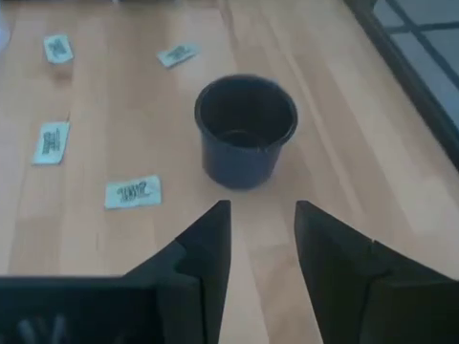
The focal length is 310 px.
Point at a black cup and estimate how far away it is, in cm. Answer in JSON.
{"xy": [247, 129], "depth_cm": 37.5}
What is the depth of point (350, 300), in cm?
6.5
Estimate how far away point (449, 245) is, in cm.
34.1
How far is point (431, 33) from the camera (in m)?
2.098
